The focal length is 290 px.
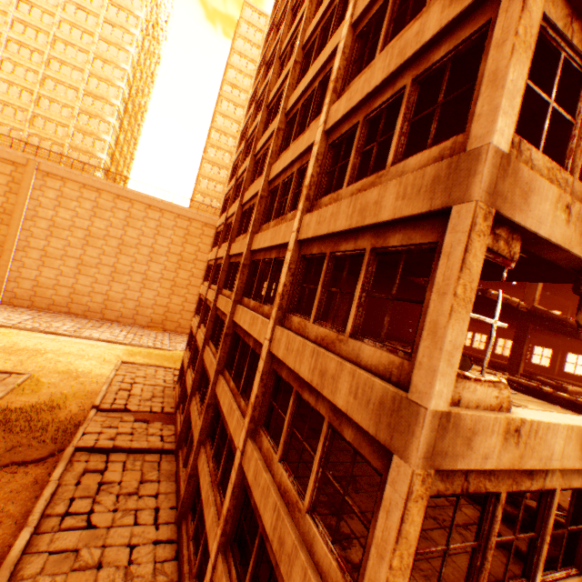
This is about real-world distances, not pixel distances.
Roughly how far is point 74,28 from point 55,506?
63.6m

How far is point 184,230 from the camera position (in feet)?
144

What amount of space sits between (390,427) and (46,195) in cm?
4897

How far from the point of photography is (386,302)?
21.6 m

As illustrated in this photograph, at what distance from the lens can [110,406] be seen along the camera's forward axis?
66.0ft

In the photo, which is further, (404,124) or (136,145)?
(136,145)

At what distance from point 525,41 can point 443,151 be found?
129cm

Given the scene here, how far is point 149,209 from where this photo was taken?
41906 mm

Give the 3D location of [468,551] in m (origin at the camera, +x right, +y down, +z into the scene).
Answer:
(3.38, 4.96, 5.54)

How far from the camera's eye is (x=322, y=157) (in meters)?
7.84

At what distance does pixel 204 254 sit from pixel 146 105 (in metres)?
48.2

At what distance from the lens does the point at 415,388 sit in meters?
3.35

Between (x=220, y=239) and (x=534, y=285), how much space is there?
772 inches

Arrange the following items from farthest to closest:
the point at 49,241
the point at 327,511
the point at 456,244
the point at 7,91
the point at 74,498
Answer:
the point at 7,91 → the point at 49,241 → the point at 74,498 → the point at 327,511 → the point at 456,244

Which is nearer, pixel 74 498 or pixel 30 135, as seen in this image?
pixel 74 498

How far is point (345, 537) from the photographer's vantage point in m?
5.11

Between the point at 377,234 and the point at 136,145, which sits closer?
the point at 377,234

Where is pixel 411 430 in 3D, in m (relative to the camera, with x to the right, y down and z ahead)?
(1.35, 1.56, 3.26)

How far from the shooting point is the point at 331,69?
354 inches

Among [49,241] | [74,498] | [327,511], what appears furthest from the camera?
[49,241]

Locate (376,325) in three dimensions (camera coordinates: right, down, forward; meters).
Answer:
(6.25, 2.50, 21.38)

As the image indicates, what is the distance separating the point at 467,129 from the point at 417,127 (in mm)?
4039

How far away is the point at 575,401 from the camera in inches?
383
